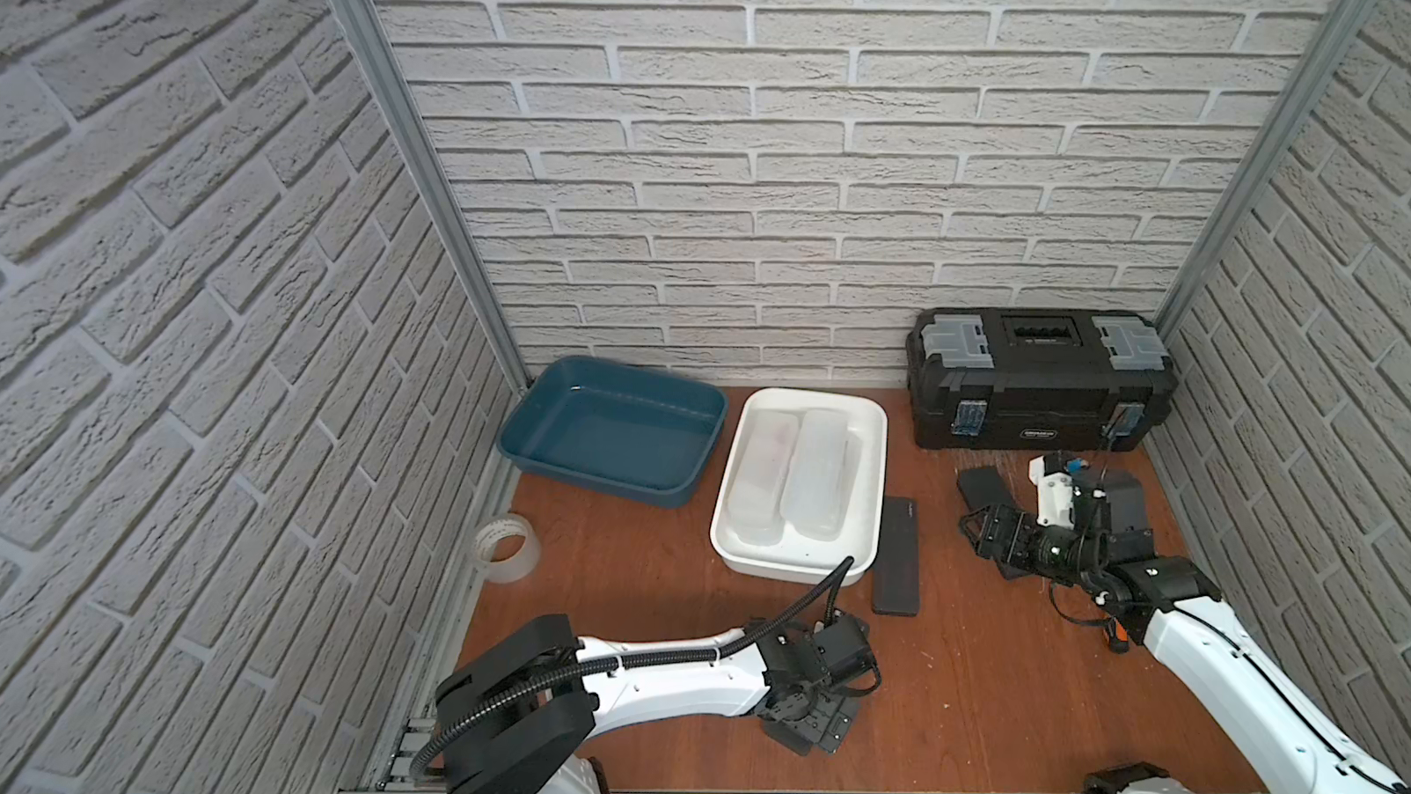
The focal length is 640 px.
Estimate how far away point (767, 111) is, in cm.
87.8
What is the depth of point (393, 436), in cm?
87.8
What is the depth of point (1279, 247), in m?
0.898
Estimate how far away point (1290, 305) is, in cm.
86.8
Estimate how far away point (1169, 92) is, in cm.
86.1
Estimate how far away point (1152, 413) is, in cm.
103.4
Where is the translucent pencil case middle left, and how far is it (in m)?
(761, 472), 0.995 m
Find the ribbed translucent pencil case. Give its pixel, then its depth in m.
(821, 500), 0.971 m
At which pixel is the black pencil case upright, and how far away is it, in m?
(896, 574), 0.968 m
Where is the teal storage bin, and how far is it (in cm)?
(602, 421), 119.9 cm
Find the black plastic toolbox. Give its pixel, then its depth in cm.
(981, 380), 101.3 cm
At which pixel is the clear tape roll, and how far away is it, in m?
(512, 525), 0.990 m
